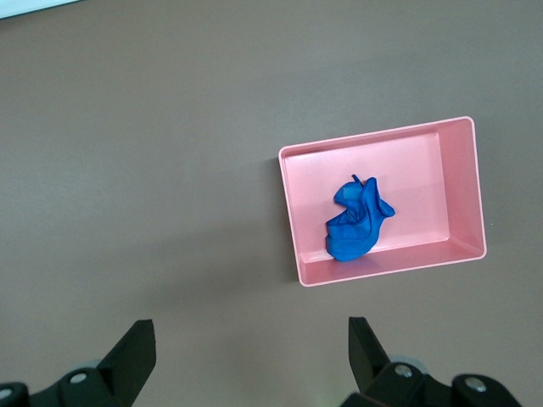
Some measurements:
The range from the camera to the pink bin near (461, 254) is 57.0 centimeters.
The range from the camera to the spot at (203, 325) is 67.4 centimeters.
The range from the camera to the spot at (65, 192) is 64.7 centimeters.
